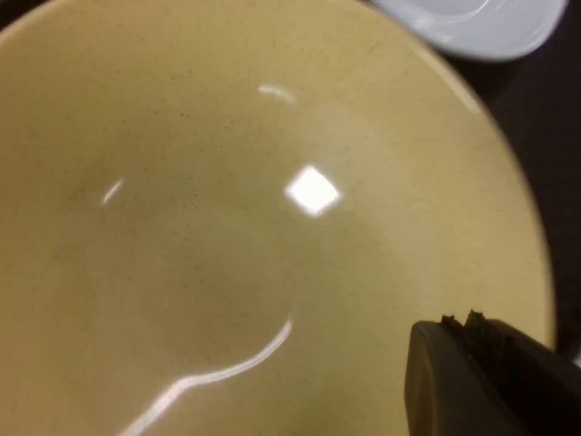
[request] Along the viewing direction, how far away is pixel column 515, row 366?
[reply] Roughly 101 mm.
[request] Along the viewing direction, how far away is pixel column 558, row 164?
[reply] Roughly 314 mm.
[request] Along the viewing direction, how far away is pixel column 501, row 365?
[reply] Roughly 102 mm.
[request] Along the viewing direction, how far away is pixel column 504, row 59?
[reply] Roughly 292 mm.
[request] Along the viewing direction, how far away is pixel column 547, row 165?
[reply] Roughly 313 mm.
